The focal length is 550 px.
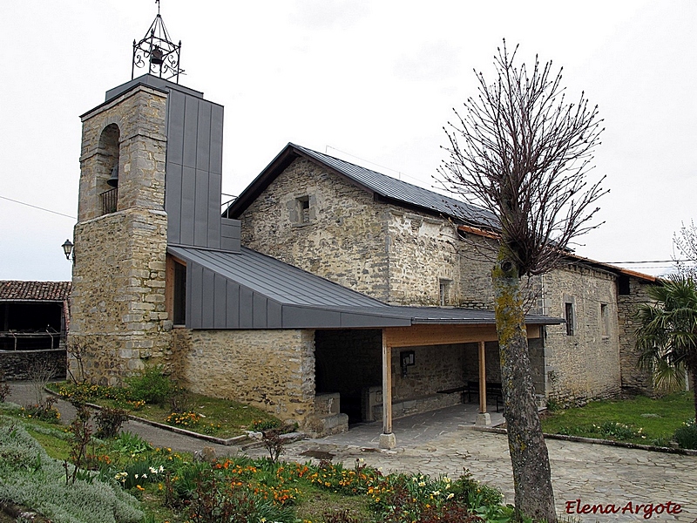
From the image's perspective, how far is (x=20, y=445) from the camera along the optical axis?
5.68 meters

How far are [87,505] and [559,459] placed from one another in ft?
22.4

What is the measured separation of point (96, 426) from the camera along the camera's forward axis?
9.34 metres

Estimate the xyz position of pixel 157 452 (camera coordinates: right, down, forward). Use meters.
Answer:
(-2.52, 2.52, 7.28)

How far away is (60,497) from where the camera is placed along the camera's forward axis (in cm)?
438

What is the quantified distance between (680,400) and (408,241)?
430 inches

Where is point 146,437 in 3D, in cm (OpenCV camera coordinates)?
(-334, 290, 913)

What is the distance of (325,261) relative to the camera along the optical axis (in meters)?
14.7

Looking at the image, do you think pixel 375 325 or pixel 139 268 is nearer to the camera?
pixel 375 325

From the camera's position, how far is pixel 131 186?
12.8m

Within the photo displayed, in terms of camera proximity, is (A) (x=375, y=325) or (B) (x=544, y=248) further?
(A) (x=375, y=325)

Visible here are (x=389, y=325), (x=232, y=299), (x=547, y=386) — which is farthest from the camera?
(x=547, y=386)

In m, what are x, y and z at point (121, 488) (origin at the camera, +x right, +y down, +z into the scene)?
(-2.22, 2.22, 5.40)

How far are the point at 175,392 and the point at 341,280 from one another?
484 centimetres

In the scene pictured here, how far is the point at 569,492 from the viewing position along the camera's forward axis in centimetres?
673

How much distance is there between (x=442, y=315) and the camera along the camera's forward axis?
11.7m

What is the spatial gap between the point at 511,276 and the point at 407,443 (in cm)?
513

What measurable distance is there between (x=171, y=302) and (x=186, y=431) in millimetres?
4242

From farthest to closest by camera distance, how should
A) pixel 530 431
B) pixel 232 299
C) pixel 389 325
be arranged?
1. pixel 232 299
2. pixel 389 325
3. pixel 530 431

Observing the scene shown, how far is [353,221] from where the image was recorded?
1420 cm

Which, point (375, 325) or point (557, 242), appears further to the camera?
point (375, 325)

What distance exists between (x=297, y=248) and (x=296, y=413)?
6.11 meters

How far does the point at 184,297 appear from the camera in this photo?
13203mm
